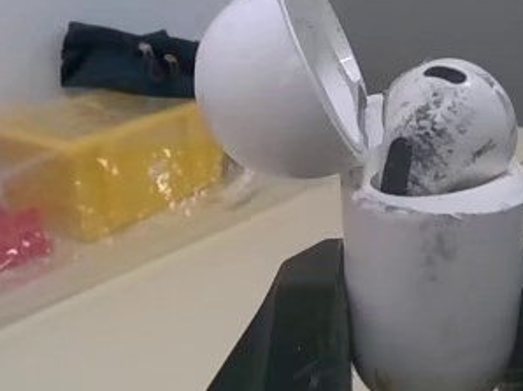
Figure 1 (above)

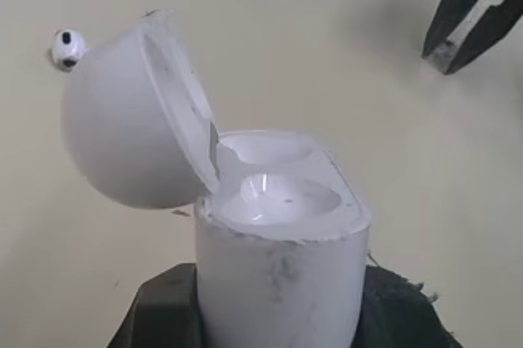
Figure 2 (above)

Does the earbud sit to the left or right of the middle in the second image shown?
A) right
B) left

B

